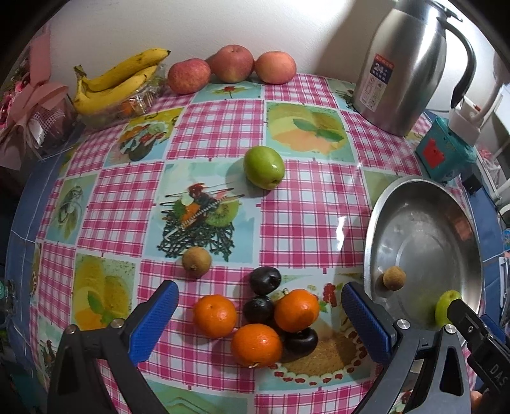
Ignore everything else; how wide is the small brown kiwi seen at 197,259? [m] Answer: 0.025 metres
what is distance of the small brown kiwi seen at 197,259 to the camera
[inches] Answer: 6.1 inches
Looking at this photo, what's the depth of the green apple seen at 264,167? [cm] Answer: 17.6 centimetres
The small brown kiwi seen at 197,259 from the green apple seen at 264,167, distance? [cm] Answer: 10.2 centimetres
